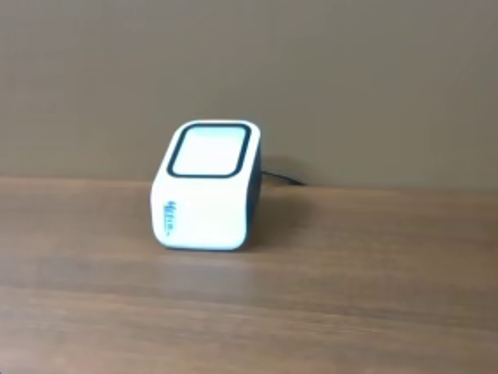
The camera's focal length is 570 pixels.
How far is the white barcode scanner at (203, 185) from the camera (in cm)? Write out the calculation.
True span ~ 9.6 cm
Endpoints: (154, 185), (259, 185)
Span in the image = 259 - 154 = 105 px
Depth = focal length * true span / span in the image = 570 * 9.6 / 105 = 52.1 cm
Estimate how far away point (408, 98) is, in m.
0.587
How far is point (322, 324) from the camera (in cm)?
41.8
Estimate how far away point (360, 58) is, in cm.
57.8
